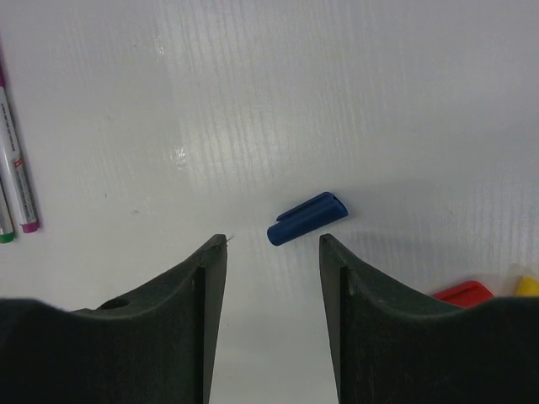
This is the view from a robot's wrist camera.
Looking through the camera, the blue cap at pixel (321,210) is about 16 cm away.
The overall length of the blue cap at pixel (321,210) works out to 4 cm.
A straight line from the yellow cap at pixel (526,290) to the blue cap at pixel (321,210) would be 9 cm long.
